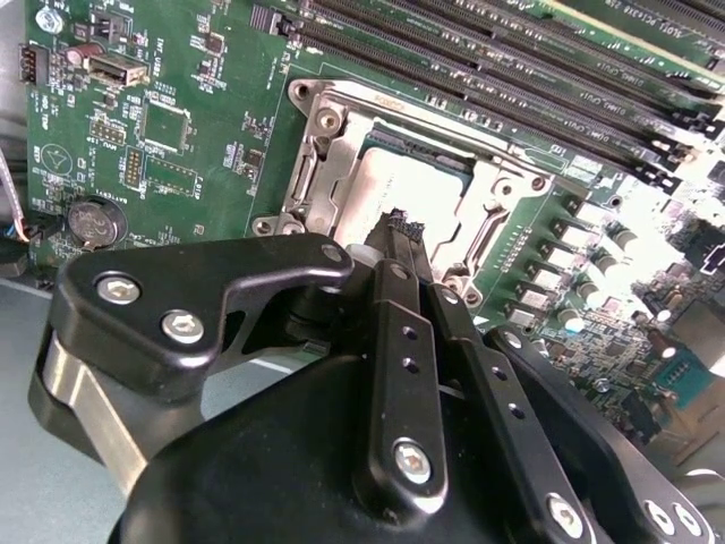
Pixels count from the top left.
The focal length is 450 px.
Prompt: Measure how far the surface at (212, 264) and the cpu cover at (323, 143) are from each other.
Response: 9.1 centimeters

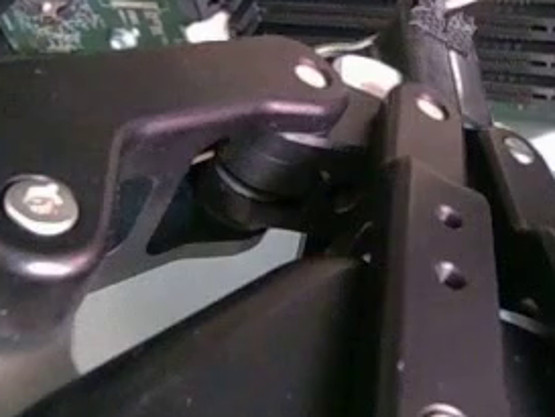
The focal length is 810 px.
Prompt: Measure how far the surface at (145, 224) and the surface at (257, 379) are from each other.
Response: 3.6 centimeters

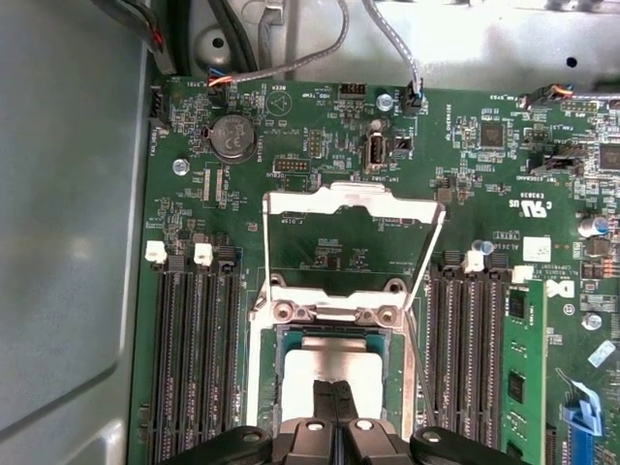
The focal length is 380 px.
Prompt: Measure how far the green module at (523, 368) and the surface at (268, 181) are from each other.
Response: 13.5 centimeters

